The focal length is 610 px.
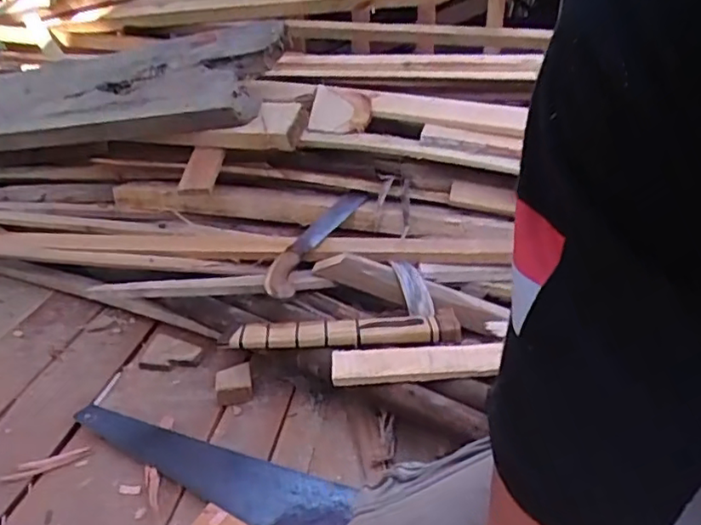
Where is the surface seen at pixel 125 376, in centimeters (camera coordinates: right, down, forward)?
(-34.9, 17.8, 95.4)

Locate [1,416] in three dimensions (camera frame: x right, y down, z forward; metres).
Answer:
(-0.496, 0.219, 0.873)

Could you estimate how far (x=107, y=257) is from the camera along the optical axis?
41.29 inches

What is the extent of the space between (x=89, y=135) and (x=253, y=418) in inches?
27.47

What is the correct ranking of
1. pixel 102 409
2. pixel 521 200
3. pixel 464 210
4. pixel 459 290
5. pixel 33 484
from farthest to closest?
1. pixel 464 210
2. pixel 459 290
3. pixel 102 409
4. pixel 33 484
5. pixel 521 200

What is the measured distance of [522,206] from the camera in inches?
10.00

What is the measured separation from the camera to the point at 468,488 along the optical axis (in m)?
0.382

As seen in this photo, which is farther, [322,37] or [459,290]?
[322,37]

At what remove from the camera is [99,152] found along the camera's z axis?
1296 millimetres

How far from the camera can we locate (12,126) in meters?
1.291

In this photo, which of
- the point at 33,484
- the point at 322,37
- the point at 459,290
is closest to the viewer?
the point at 33,484

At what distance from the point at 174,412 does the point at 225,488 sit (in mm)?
186

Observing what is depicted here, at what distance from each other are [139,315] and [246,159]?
13.87 inches

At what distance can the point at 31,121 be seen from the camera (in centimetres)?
127.8

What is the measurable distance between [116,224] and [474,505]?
1009mm

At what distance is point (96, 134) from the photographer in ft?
3.922

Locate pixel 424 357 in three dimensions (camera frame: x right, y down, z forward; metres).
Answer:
(0.097, 0.125, 0.810)

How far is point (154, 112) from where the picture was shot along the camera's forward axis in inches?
45.10

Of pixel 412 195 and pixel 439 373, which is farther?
pixel 412 195

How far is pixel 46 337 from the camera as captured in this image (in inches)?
40.67

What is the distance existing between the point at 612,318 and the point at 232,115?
960mm

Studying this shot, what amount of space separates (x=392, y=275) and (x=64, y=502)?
1.796ft

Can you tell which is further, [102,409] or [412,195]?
[412,195]
